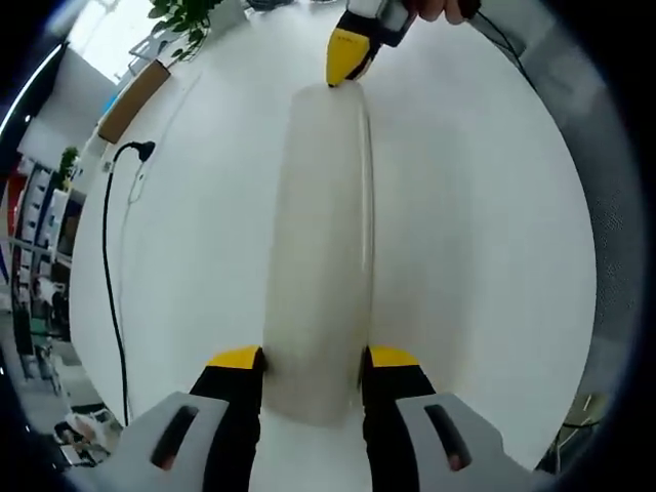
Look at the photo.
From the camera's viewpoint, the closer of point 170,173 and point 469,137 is point 469,137.
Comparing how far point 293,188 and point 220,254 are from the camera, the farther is point 220,254.
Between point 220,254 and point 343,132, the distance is 131mm.
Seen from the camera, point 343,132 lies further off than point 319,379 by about 25mm.
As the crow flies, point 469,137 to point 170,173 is 328mm.
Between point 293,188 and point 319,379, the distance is 102mm.
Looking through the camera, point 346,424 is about 107mm away.
